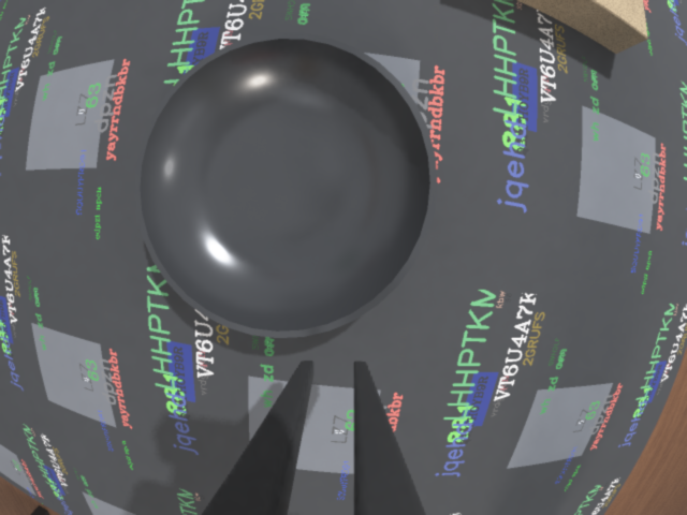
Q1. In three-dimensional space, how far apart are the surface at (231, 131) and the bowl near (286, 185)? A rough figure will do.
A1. Best guess: 4 cm.

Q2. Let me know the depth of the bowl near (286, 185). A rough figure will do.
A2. 15 cm.

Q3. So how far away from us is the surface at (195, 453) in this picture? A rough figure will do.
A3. Looks like 18 cm.

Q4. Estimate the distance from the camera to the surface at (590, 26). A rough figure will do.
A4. 13 cm from the camera.

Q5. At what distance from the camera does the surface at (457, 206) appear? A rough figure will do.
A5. 15 cm or so.

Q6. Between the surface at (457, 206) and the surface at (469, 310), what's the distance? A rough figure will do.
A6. Roughly 5 cm.

